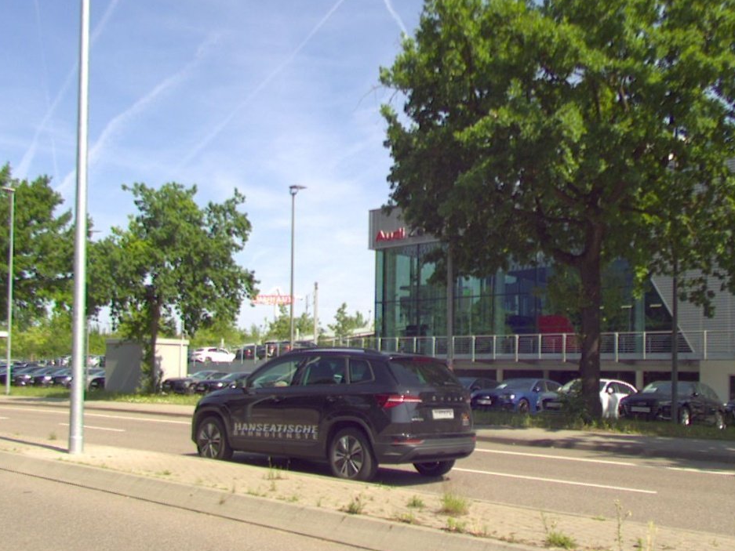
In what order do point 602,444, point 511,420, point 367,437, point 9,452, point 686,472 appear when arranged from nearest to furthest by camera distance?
point 511,420
point 367,437
point 9,452
point 686,472
point 602,444

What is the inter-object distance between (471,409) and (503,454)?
562 millimetres

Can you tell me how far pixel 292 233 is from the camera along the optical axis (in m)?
30.7

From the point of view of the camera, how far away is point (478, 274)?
2022 cm

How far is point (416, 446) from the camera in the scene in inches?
325

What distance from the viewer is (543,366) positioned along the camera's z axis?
135ft

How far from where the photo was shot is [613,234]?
17609 mm

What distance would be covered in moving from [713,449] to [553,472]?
4.95 metres

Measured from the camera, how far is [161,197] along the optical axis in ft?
111

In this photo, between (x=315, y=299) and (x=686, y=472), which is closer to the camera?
(x=686, y=472)

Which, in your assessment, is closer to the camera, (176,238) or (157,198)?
(176,238)

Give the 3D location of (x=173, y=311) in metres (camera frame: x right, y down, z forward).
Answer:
(-8.36, 1.54, 34.02)

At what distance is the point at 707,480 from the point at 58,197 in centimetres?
4716

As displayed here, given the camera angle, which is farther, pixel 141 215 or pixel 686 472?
pixel 141 215

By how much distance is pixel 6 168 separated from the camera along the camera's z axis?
50.3 metres

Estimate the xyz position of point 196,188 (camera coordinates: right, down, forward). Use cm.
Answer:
(-712, -351, 3326)

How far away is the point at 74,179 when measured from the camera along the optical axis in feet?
34.6

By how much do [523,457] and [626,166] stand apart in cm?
1076

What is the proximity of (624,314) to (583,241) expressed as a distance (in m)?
2.29

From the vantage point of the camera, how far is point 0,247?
143ft

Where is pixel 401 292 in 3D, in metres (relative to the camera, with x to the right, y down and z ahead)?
(3.06, 1.54, 69.85)

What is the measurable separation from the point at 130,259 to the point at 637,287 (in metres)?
20.4

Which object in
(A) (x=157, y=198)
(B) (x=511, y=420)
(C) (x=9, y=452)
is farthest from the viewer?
(A) (x=157, y=198)
